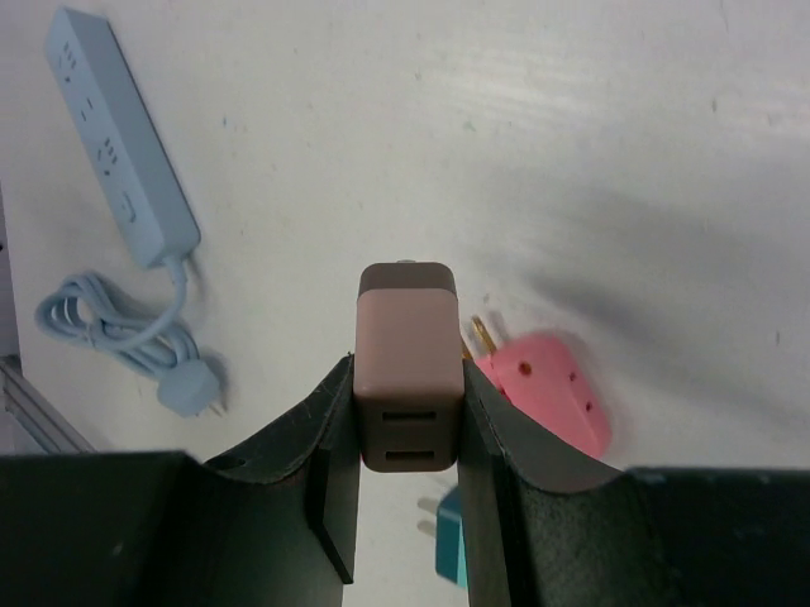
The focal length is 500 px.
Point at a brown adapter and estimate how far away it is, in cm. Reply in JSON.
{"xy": [409, 372], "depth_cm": 11.5}
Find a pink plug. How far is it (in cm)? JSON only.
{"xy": [535, 372], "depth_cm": 18.7}
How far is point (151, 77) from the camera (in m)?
0.314
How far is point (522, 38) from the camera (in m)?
0.180
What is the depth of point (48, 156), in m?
0.422
